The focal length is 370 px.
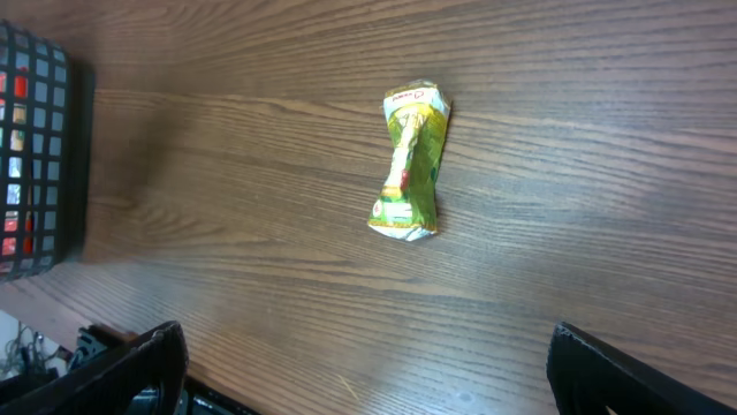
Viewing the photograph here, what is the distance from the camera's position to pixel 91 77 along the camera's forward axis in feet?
1.965

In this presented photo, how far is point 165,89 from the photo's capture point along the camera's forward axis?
52.5 centimetres

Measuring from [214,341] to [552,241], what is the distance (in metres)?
0.408

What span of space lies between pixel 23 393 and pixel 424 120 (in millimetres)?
454

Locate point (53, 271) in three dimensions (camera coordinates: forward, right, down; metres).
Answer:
(0.630, -0.531, 0.112)

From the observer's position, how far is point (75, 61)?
1.901ft

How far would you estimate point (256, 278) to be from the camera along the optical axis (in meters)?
0.446

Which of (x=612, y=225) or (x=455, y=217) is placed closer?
(x=612, y=225)

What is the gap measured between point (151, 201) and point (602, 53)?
0.561 meters

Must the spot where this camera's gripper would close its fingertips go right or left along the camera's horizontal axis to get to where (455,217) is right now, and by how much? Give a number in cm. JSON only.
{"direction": "right", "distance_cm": 8.5}

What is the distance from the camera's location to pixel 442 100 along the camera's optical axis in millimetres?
323

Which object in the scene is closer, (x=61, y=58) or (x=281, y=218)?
(x=281, y=218)

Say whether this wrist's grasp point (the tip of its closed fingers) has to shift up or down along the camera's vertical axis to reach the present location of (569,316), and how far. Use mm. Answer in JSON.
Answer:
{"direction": "down", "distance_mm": 57}

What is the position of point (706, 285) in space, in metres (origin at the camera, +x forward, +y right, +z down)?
(0.270, 0.250, 0.058)

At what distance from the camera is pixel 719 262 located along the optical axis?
268mm

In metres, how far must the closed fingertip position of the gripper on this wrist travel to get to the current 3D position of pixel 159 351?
0.047

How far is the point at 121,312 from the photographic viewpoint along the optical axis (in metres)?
0.550

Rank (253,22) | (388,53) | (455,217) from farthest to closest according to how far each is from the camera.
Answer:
(253,22)
(388,53)
(455,217)

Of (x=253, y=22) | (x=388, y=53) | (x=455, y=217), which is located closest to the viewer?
(x=455, y=217)

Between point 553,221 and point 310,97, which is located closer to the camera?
point 553,221

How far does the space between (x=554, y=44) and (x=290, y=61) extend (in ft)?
0.909

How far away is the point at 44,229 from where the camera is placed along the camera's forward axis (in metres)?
0.538

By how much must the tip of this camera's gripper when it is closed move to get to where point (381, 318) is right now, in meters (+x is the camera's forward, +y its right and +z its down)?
(0.283, 0.017, 0.079)

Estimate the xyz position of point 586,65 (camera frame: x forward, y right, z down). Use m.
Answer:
(0.308, 0.184, -0.117)

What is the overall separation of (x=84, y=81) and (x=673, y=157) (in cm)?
76.7

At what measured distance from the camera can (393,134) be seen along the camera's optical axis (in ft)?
1.128

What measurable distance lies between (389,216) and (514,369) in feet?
0.569
